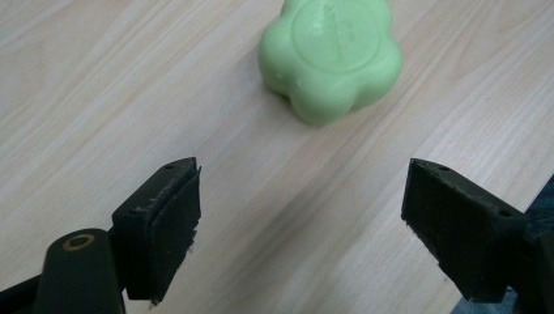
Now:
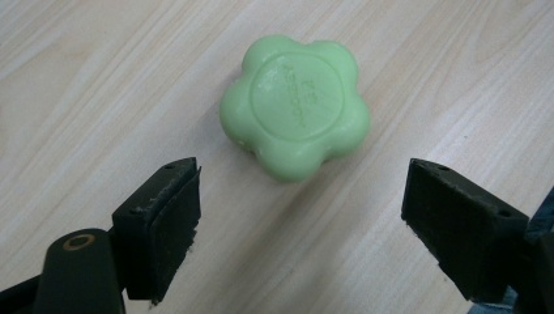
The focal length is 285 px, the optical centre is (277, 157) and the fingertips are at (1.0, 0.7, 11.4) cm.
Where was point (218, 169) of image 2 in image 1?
[248, 113]
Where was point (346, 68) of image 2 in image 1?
[382, 13]
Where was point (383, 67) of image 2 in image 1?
[411, 29]
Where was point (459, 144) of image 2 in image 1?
[480, 105]
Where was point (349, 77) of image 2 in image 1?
[384, 22]
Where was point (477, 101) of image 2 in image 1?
[499, 66]
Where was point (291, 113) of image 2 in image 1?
[330, 48]
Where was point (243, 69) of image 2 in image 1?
[284, 11]
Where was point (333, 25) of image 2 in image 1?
out of view
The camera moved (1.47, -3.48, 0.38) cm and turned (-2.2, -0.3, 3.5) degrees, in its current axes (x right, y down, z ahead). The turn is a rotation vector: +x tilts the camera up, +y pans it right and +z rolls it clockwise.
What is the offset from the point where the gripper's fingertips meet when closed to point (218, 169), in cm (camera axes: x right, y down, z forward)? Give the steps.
In image 1: (248, 113)
Lens distortion: small
Without the rotation = (248, 113) rotated by (2.2, 0.3, -3.5) degrees = (246, 104)
Disparity in y = 104 - 169 = -65 px
Pixels from centre = 104 - 157 = -53 px
Depth = (focal length · move down - pixels from centre · move ahead) / disparity = (285 · (-3.48) - (-53) · 0.38) / (-65) = (-991.8 - (-20.14)) / (-65) = -971.66 / (-65) = 14.9 cm
Right of the camera = (x - centre x) · depth / focal length = (218 - 277) · 14.9 / 285 = -3.1 cm
Down from the camera = (y - centre y) · depth / focal length = (169 - 157) · 14.9 / 285 = 0.6 cm
From the fingertips = (right, down, depth) - fingertips = (-3.1, 0.6, 14.9) - (1.0, 0.7, 11.4) = (-4.1, -0.1, 3.5) cm
Would closing now pinch that exact spot? no
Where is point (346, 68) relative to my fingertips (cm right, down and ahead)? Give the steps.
In image 1: (382, 13)
Lens distortion: small
Without the rotation = (382, 13) rotated by (2.2, 0.3, -3.5) degrees = (376, -8)
Disparity in y = -8 - 68 = -76 px
Pixels from centre = -8 - 157 = -165 px
Depth = (focal length · move down - pixels from centre · move ahead) / disparity = (285 · (-3.48) - (-165) · 0.38) / (-76) = (-991.8 - (-62.7)) / (-76) = -929.1 / (-76) = 12.2 cm
Right of the camera = (x - centre x) · depth / focal length = (346 - 277) · 12.2 / 285 = 3.0 cm
Down from the camera = (y - centre y) · depth / focal length = (68 - 157) · 12.2 / 285 = -3.8 cm
From the fingertips = (right, down, depth) - fingertips = (3.0, -3.8, 12.2) - (1.0, 0.7, 11.4) = (2.0, -4.5, 0.8) cm
Would closing now pinch that exact spot? no
